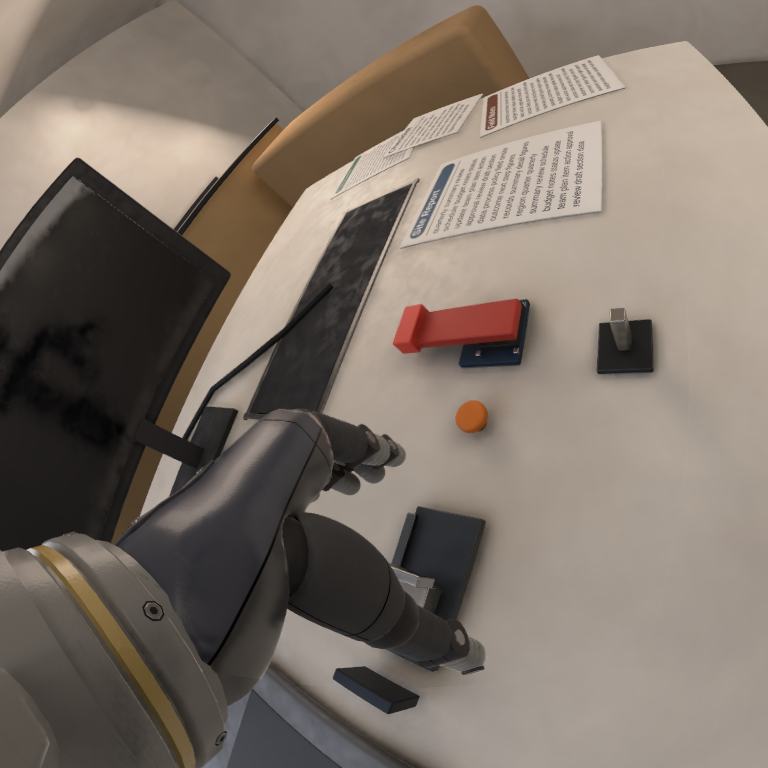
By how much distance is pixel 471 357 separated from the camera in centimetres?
45.7

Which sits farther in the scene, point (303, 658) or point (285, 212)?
point (285, 212)

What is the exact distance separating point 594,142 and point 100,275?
968mm

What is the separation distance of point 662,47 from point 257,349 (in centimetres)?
127.9

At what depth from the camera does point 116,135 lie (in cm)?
164.7

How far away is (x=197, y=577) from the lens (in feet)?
0.21

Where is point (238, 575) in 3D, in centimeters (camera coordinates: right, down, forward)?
(-3.0, 3.9, 6.9)

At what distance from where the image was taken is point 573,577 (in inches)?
10.86

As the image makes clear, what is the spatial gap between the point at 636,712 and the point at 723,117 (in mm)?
786

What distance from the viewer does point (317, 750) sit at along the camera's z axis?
289 millimetres

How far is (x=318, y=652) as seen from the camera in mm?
388

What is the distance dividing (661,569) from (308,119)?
5.877ft

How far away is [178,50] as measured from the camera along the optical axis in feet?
5.98

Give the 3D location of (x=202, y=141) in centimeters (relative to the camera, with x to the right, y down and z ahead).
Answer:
(-124.3, -166.1, 209.5)

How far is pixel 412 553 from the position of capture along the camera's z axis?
37.5 centimetres

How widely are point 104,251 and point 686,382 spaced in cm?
97.1

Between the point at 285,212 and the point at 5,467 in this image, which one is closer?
the point at 5,467

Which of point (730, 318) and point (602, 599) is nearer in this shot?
point (602, 599)

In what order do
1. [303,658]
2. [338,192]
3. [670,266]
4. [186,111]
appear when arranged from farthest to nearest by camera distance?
[186,111]
[338,192]
[303,658]
[670,266]

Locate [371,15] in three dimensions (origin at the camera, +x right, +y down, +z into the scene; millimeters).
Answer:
(-86, -2534, 1813)

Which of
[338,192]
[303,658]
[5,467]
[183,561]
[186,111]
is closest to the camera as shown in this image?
[183,561]

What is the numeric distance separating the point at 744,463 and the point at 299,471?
0.34m

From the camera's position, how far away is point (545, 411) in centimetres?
37.3
